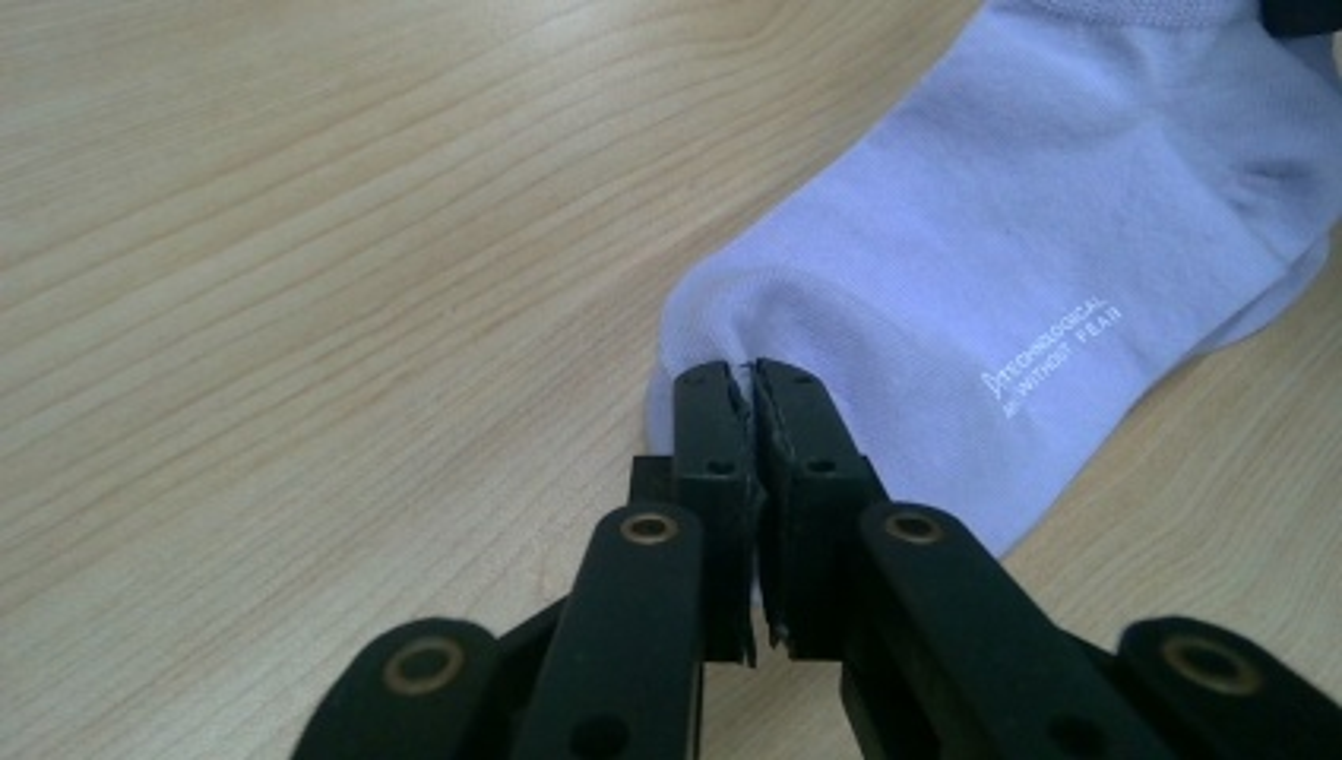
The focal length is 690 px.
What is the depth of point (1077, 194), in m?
0.156
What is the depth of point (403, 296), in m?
0.159
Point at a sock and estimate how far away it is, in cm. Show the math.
Position in the image: (1065, 229)
Edge pixels: (881, 124), (1131, 401)
Span in pixels = √((1131 − 881)² + (401 − 124)²) = 373 px
Actual span ≈ 8.6 cm
Depth = focal length × actual span ÷ span in pixels = 690 × 8.6 ÷ 373 = 15.9 cm
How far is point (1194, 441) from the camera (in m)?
0.161
